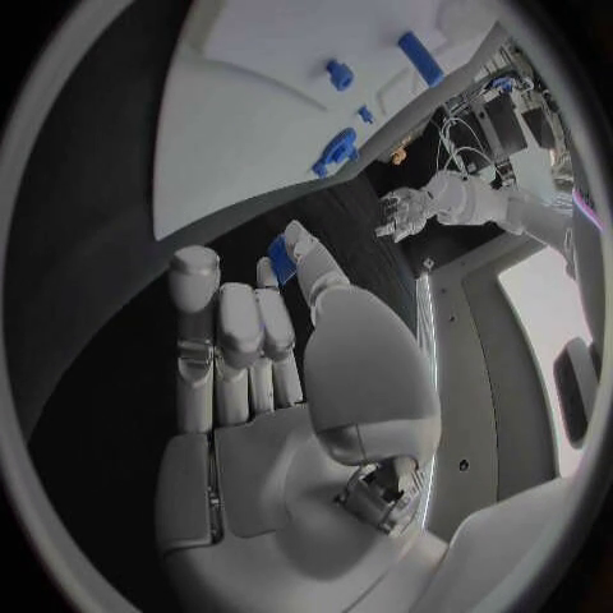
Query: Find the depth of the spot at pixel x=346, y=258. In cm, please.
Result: 120.7 cm
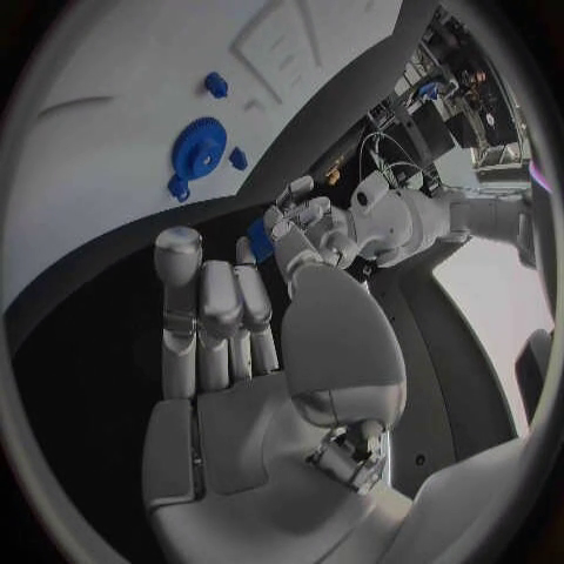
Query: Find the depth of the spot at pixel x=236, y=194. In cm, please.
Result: 32.2 cm
